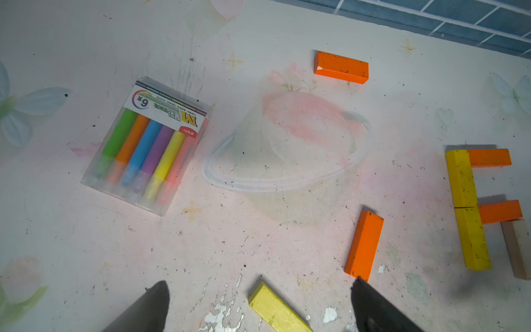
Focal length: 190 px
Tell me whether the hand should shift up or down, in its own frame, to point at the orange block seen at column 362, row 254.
In the gripper's own frame, the vertical direction toward the orange block seen at column 362, row 254 is down.
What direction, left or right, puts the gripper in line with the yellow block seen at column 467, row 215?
Right for the yellow block seen at column 467, row 215.
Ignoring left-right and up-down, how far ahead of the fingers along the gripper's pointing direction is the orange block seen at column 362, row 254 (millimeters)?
About 123 mm along the axis.
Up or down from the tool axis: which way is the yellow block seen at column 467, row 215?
To aim directly at the yellow block seen at column 467, row 215, the end effector must shift, in its own frame, down.
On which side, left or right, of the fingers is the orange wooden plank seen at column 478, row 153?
Confirmed: right.
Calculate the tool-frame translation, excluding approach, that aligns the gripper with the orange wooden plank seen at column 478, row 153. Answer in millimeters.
Move the gripper 371 mm to the right and 24 mm down.
